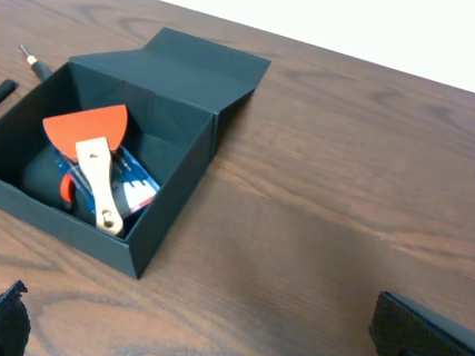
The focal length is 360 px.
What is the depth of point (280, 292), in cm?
36.1
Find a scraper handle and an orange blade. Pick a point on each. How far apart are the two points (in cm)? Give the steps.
Scraper handle: at (92, 148), depth ≈ 38.9 cm
Orange blade: at (80, 126), depth ≈ 41.1 cm
Offset in the image plane ≈ 3.5 cm
Depth offset = 41.1 − 38.9 = 2.2 cm
Straight-line distance = √(offset in the image plane² + depth offset²) = √(3.5² + 2.2²) = 4.1 cm
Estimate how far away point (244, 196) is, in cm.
42.7
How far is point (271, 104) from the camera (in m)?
0.524
